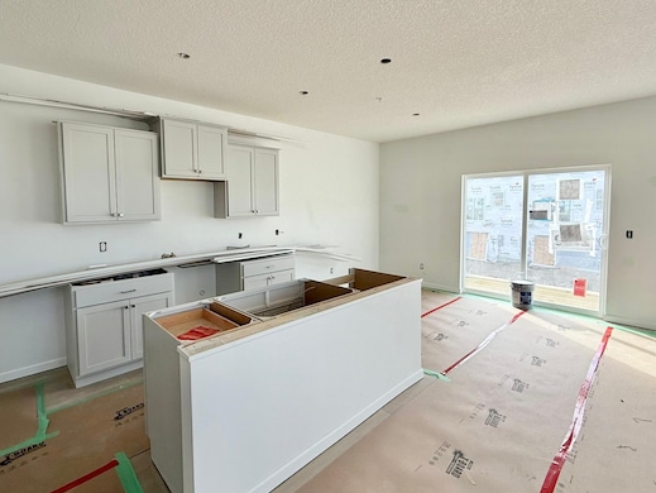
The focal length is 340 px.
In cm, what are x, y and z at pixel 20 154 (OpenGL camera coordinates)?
(-274, 82, -272)

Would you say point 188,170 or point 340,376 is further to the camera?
point 188,170

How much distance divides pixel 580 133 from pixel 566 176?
58 centimetres

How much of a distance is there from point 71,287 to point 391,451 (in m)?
2.81

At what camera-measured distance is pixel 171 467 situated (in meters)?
1.86

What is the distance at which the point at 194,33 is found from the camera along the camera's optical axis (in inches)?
87.4

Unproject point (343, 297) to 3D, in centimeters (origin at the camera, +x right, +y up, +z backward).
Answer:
(9, -36, -247)

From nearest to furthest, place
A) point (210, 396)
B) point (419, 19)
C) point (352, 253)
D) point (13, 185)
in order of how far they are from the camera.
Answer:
point (210, 396)
point (419, 19)
point (13, 185)
point (352, 253)

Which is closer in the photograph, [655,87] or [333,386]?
[333,386]

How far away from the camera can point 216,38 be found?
2.31m

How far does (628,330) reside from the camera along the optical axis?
4.48 m

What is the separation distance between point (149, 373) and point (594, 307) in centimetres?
548

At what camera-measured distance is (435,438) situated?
2.46 meters

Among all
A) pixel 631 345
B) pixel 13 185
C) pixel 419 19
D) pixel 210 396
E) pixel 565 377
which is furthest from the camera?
pixel 631 345

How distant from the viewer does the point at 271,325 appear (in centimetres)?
188

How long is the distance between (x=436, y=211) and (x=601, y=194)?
218 centimetres

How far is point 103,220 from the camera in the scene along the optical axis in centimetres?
301

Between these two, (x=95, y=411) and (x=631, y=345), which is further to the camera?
(x=631, y=345)

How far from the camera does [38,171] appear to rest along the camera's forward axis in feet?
9.26

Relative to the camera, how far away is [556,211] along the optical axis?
5084 millimetres

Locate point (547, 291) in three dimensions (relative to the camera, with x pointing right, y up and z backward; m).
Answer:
(3.20, -0.63, -5.37)

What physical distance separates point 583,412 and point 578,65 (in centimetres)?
288

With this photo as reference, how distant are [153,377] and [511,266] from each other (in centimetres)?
535
